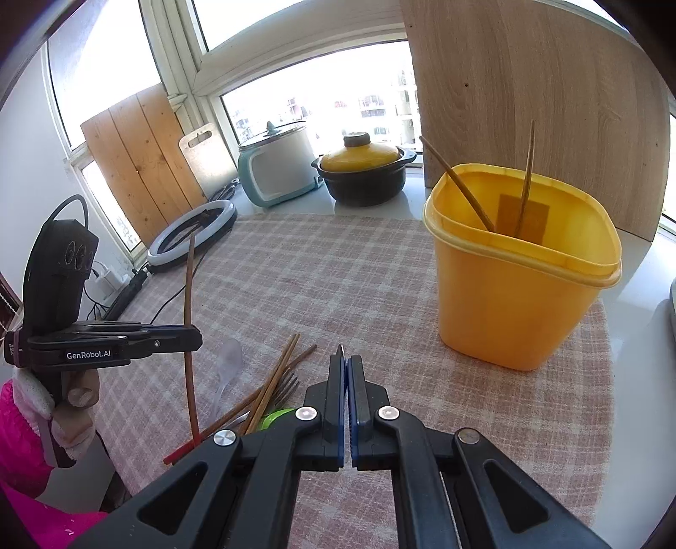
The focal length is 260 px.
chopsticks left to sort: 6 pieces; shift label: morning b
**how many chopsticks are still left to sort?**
6 pieces

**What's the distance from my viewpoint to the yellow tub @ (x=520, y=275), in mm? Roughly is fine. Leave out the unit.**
120

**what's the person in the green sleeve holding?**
the sleeve is actually bright pink, and they're holding a black hand-held gripper.

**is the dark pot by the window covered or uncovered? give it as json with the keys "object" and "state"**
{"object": "pot", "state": "covered"}

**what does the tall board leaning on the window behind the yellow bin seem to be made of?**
it looks like it's made of wood, or something with a wood-grain finish.

